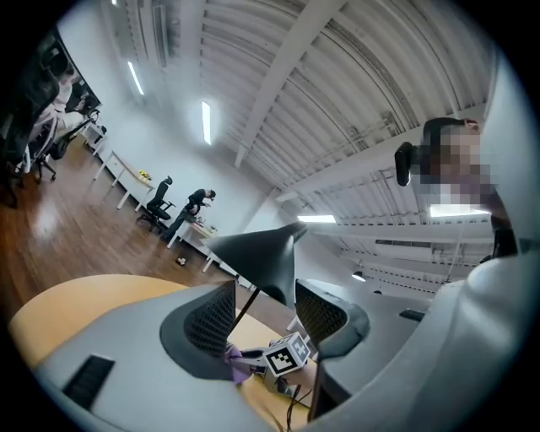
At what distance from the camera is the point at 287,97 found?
1.471 meters

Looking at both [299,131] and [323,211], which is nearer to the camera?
[299,131]

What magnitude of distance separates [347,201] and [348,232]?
1.046 meters

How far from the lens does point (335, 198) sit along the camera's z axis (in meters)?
2.765

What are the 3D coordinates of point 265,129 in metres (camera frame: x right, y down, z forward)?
(-0.066, -1.680, 2.257)

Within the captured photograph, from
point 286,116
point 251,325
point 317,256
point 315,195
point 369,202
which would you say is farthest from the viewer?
point 317,256

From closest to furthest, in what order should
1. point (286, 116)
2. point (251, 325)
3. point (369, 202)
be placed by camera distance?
point (251, 325) < point (286, 116) < point (369, 202)

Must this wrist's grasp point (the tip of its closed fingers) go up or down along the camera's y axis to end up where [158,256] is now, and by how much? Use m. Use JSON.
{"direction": "down", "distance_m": 0.644}

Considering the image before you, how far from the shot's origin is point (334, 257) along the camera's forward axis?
4.816m

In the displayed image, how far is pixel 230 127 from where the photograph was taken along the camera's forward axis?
267.4 centimetres

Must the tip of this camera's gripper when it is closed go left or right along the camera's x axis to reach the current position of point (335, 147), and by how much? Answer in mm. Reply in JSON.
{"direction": "right", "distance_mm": 1058}

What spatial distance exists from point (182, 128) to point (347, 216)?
17.424ft

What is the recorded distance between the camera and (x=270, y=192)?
3.932 meters

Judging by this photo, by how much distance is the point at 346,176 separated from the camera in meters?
1.706

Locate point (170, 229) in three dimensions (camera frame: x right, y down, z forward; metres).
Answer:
(-2.133, 0.330, 2.341)

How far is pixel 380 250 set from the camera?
259.4 centimetres

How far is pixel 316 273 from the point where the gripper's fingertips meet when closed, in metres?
5.243

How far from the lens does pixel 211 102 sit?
2166 mm

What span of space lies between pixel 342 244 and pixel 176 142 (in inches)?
260.33

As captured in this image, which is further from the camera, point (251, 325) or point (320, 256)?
point (320, 256)

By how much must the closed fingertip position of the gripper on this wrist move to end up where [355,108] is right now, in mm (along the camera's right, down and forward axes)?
(1056, -1348, 993)

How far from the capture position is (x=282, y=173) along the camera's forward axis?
319.5 cm

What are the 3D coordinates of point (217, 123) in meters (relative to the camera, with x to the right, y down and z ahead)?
(-1.324, -2.331, 2.743)

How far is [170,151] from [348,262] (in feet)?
25.844

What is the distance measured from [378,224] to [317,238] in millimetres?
2342

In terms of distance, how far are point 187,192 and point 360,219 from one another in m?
4.516

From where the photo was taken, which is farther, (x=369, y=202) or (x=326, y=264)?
(x=326, y=264)
